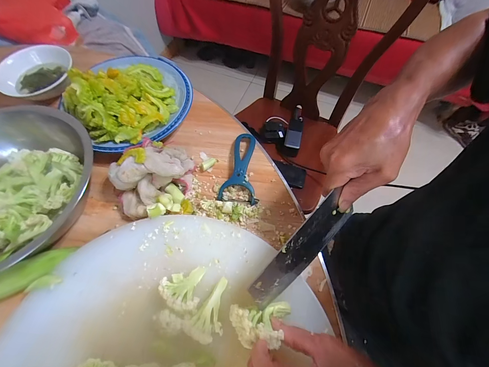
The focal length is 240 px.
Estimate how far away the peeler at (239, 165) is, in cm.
41.8
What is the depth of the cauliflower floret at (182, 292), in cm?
29.2
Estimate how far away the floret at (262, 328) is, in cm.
26.8
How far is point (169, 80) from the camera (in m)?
0.410
